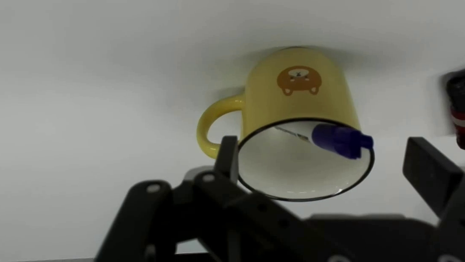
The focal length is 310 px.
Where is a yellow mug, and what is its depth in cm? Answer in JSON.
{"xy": [296, 96], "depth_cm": 19.9}
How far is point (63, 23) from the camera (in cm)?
23.4
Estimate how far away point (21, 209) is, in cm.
44.8
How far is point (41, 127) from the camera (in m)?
0.320
